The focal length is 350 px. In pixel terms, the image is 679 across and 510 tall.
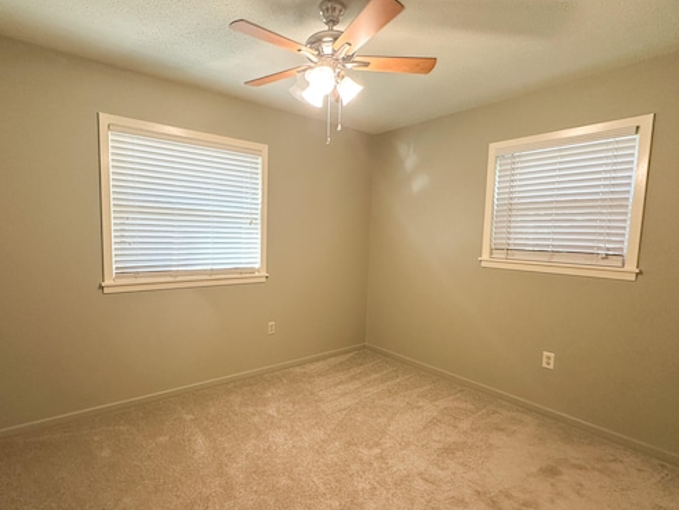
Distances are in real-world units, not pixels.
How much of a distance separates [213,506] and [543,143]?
10.5 ft

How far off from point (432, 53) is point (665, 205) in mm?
1680

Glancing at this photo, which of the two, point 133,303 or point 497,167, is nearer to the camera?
point 133,303

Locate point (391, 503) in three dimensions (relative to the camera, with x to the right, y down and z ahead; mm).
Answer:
(251, 1248, 1749)

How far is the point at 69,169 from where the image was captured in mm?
2215

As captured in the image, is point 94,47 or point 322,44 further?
point 94,47

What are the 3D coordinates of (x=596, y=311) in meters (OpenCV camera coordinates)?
(1.75, 0.40, 2.56)

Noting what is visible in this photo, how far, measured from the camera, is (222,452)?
207 centimetres

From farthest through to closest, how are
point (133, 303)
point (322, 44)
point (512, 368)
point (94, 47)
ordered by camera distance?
point (512, 368)
point (133, 303)
point (94, 47)
point (322, 44)

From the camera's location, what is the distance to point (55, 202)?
7.13 ft

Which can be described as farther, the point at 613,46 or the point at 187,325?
the point at 187,325

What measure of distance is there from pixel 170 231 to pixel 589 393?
10.7 ft

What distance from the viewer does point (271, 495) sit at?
1740 mm

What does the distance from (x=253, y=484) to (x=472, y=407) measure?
1.84 m

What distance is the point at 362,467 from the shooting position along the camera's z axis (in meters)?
2.02

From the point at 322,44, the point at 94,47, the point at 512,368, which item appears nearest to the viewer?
the point at 322,44

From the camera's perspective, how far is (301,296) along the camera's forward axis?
3.55 m

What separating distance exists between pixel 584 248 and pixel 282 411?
8.12ft

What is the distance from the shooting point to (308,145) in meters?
3.50

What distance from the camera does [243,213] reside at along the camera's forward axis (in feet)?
10.1

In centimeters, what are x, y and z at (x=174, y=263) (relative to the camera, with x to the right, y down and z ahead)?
(-132, 7, 271)

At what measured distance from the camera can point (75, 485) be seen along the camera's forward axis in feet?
5.53

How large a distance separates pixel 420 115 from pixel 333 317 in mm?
2175
